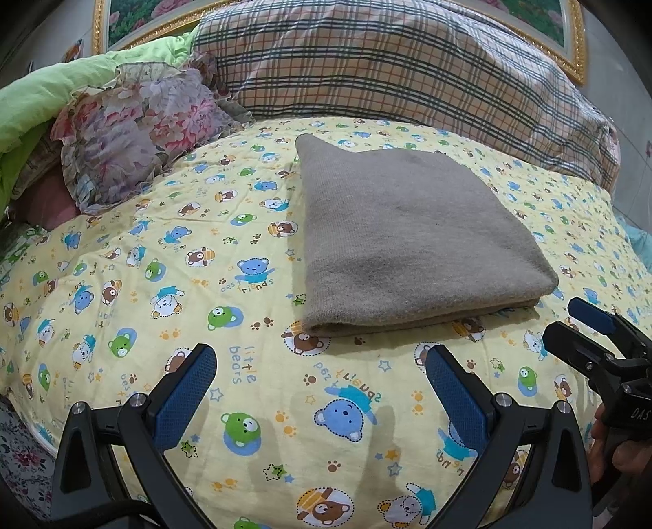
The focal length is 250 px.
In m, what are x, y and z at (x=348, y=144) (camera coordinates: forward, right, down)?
(0.409, 0.049, -0.231)

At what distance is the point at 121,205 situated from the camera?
28.5 cm

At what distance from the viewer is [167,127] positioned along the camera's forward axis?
0.340 metres

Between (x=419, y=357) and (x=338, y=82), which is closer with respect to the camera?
(x=419, y=357)

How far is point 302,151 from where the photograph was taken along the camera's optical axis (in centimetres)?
28.0

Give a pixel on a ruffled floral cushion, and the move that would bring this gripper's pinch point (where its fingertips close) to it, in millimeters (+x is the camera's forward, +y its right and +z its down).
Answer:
[135, 134], offset (157, -315, -268)

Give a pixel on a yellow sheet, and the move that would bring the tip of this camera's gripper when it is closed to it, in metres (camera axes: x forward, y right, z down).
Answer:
(162, 309), offset (0.038, -0.125, -0.006)

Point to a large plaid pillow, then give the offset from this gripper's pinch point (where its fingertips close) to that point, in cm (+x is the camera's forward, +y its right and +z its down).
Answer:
(387, 68), offset (27.6, 14.7, -48.7)

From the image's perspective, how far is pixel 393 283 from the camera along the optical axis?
15.2 cm

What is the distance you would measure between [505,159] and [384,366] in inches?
23.86

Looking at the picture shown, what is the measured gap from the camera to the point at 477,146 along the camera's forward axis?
44.8 centimetres

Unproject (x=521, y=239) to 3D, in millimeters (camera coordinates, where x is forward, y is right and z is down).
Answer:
(169, 178, -30)

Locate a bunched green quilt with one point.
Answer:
(36, 101)

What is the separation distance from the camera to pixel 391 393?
13.4 cm

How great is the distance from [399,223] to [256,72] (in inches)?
21.20

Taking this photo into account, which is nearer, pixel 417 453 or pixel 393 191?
pixel 417 453

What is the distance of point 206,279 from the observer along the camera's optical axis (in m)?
0.196

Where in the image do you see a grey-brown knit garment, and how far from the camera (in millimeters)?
[412, 236], 167 millimeters

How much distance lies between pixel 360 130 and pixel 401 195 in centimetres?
34.0

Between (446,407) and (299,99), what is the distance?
0.620m

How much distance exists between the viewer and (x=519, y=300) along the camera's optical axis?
15.7 cm

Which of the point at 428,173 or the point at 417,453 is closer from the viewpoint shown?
the point at 417,453
